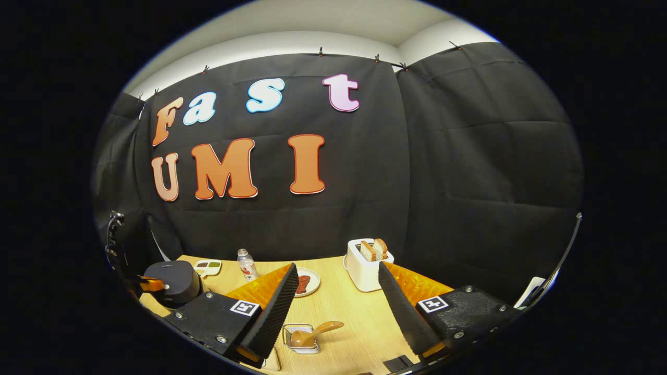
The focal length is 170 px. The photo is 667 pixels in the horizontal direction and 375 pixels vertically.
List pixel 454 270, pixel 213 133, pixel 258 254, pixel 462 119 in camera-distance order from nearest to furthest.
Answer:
pixel 462 119
pixel 454 270
pixel 213 133
pixel 258 254

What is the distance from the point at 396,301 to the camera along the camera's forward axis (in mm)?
85

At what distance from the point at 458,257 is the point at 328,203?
718mm

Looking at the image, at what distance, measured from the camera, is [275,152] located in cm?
71.3

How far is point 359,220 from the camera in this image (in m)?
0.848

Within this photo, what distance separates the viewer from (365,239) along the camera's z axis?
629mm

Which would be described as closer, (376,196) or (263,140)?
(263,140)

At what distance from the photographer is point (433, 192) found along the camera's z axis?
0.720 meters

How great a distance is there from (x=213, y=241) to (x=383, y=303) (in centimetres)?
89.0

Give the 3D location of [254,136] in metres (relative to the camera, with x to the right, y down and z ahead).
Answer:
(-0.375, -0.297, 0.675)

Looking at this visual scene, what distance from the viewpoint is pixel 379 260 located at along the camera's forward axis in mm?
482

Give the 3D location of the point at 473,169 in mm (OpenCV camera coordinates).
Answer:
(589, -110, 508)

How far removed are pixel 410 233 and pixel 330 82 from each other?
104.6 centimetres

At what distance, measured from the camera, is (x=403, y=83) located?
779mm

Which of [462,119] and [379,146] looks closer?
[462,119]

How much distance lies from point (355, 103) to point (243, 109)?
1.897 ft

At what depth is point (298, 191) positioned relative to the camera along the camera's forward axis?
2.514 feet

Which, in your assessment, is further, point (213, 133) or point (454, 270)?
point (213, 133)

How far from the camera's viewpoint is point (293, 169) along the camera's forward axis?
29.32 inches

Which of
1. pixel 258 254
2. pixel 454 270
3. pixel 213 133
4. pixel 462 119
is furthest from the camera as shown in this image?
pixel 258 254

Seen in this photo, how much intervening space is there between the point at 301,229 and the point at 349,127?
24.74 inches

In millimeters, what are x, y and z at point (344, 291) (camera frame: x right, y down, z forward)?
(40, 420, 516)

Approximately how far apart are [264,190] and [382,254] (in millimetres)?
591
